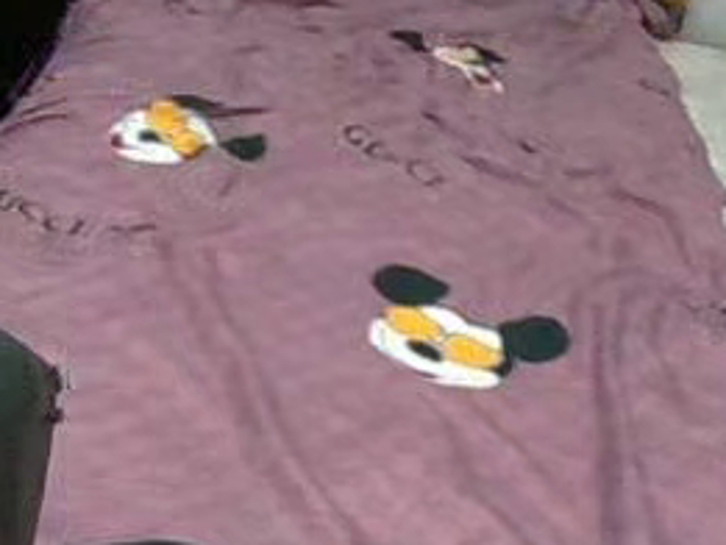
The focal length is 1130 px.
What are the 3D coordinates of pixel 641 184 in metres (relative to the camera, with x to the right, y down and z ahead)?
(0.230, -0.071, 0.951)

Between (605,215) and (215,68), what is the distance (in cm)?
36.3

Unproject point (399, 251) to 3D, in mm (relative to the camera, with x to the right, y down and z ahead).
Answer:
(25, -14, 800)

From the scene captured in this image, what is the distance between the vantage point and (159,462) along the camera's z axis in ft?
1.88

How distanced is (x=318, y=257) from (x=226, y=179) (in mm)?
120

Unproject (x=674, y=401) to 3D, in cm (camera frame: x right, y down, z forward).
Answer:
(19.0, 8.0, 69.6)

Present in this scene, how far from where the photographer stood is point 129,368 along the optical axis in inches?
25.05

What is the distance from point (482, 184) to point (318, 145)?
134 mm

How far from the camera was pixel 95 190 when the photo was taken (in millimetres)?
818

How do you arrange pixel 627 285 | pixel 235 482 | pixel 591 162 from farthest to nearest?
pixel 591 162
pixel 627 285
pixel 235 482

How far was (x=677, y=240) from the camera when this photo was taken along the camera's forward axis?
0.88m

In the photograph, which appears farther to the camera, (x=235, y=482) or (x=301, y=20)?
(x=301, y=20)

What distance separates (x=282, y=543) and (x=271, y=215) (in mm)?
331

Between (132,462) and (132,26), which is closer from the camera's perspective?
(132,462)

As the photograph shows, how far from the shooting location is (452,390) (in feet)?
2.20

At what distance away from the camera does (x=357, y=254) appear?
0.79 metres

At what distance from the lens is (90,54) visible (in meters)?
1.01

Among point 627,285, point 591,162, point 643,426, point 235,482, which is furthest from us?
point 591,162

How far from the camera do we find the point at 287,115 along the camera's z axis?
955 mm

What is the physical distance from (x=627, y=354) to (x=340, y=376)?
0.19 meters

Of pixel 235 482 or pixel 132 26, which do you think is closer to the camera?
pixel 235 482

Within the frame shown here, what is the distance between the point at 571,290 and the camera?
79.0 centimetres

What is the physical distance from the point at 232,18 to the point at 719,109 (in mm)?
520
